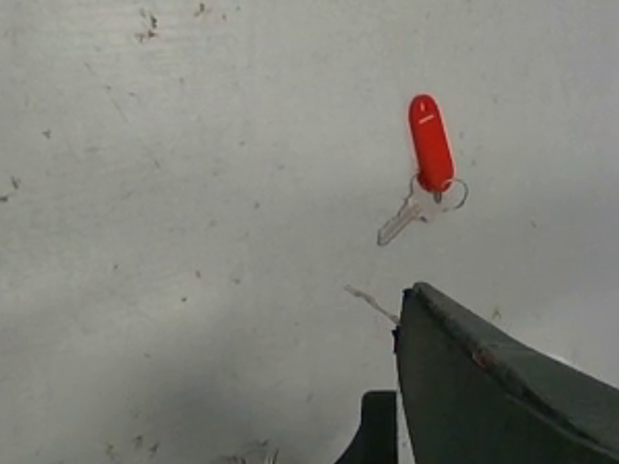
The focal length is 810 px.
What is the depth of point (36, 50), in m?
0.26
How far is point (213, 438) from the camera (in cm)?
31.4
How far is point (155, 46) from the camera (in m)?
0.29
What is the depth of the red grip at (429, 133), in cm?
39.2
